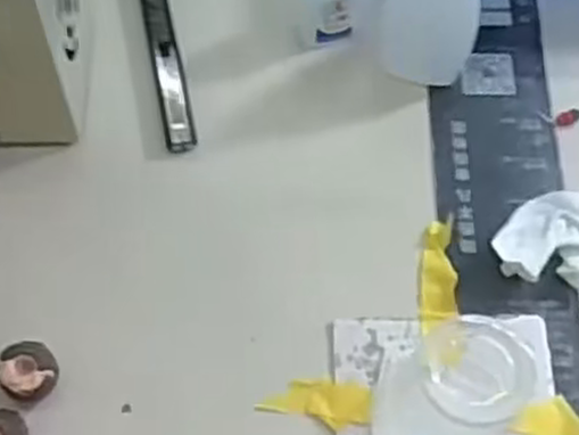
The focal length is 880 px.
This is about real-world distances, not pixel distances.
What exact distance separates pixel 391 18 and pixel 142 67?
0.125 metres

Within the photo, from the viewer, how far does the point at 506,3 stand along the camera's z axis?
471 mm

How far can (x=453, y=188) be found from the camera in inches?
16.38

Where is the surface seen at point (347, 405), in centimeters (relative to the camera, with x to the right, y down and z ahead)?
(2.4, 7.7, 36.2)

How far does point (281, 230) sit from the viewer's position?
0.409 m

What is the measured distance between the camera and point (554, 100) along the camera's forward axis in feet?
1.451

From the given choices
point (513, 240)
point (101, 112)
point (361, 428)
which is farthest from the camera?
point (101, 112)

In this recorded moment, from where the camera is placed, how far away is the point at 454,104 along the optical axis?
0.442 metres

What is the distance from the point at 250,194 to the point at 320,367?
0.093m

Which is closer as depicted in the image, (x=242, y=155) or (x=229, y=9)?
(x=242, y=155)

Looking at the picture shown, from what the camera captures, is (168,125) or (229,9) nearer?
(168,125)

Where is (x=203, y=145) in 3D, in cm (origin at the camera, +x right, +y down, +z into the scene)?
(-4.2, -3.5, 43.0)

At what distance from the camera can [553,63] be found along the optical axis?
0.456 m

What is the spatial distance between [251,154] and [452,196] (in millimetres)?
97

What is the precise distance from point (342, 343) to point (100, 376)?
104mm

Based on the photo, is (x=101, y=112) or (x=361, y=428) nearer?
(x=361, y=428)

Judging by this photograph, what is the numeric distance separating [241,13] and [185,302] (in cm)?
17.1

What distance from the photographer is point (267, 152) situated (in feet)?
1.416

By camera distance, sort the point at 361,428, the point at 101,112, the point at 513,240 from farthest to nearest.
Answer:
the point at 101,112, the point at 513,240, the point at 361,428

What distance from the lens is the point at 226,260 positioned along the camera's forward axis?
0.400 m

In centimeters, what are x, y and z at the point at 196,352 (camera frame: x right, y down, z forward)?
(-4.0, 5.8, 37.6)

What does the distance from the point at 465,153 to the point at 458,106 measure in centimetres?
2.8

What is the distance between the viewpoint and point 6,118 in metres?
0.410
